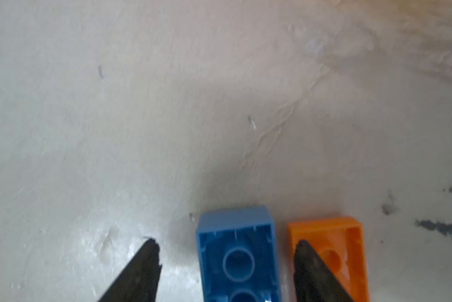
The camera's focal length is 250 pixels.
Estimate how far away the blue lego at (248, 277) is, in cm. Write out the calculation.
Physical span ≈ 2.9 cm
Opposite edges: (202, 283), (277, 275)
Apparent span = √((277 - 202)² + (283 - 275)²) = 75 px
Distance from the camera = focal length · physical span / apparent span = 250 · 2.9 / 75 = 9.7 cm
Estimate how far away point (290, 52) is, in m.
0.126
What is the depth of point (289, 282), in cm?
12.5
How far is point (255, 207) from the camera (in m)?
0.122
